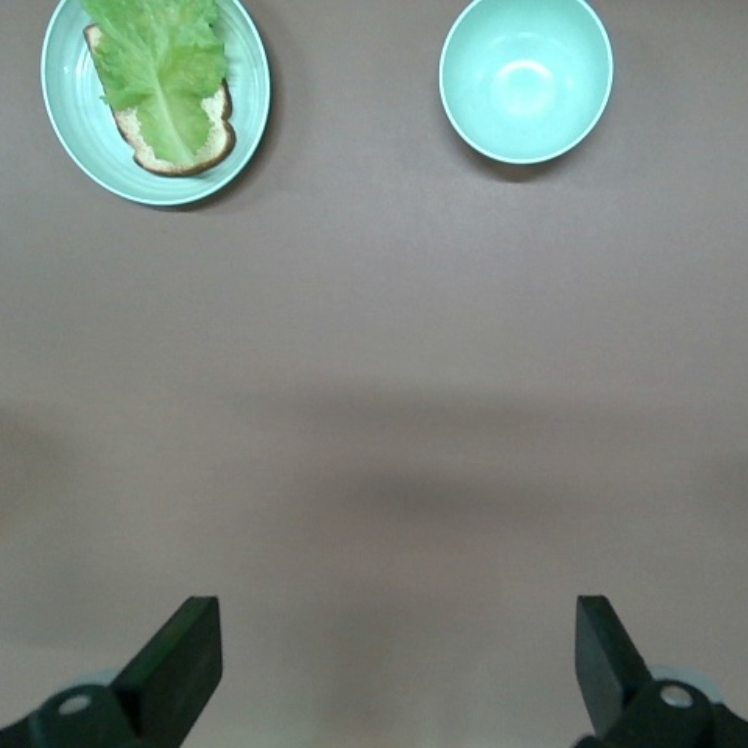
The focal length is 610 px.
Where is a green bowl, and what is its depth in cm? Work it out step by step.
Location: (524, 63)
Endpoints: (440, 81), (611, 81)
Apparent span = 611 - 440 = 171 px
True span ≈ 13.7 cm
Distance = focal length × true span / apparent span = 610 × 13.7 / 171 = 48.9 cm
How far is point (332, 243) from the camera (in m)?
0.556
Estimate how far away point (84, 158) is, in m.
0.537
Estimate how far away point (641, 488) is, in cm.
57.9
